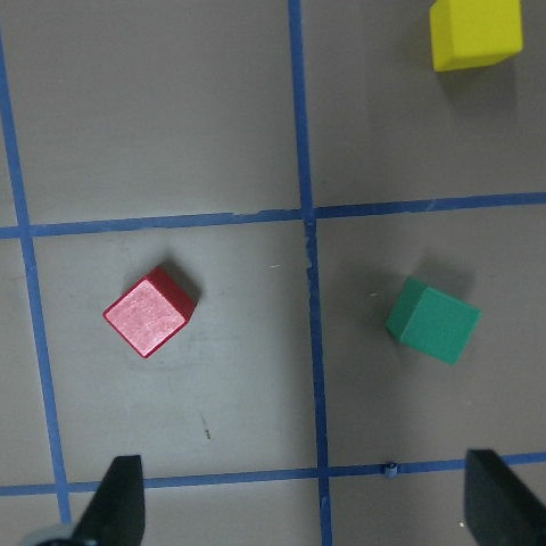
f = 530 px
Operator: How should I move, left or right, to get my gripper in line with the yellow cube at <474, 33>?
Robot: right
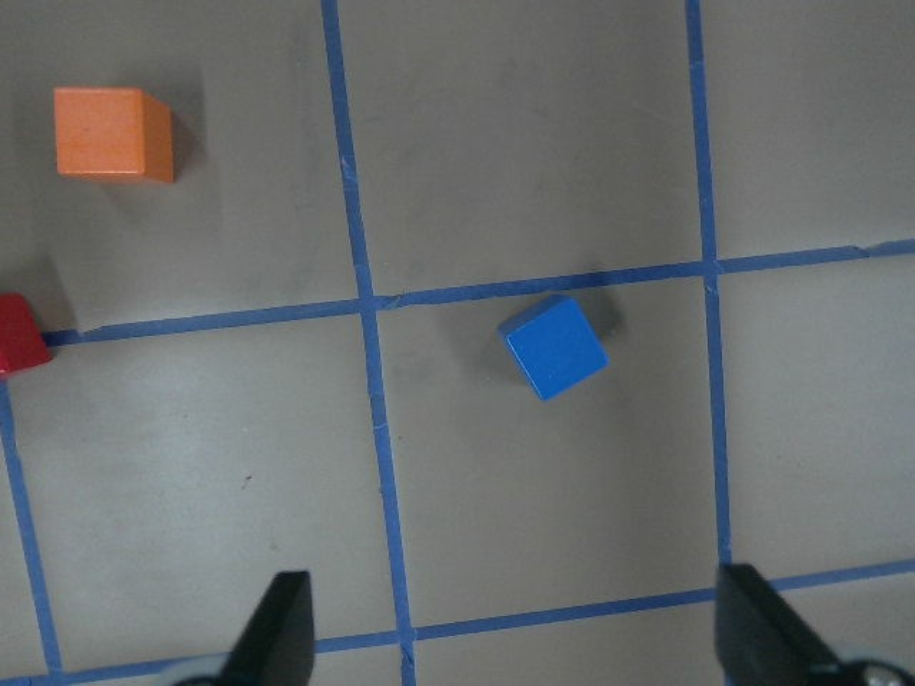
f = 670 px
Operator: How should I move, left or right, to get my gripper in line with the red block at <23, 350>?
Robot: left
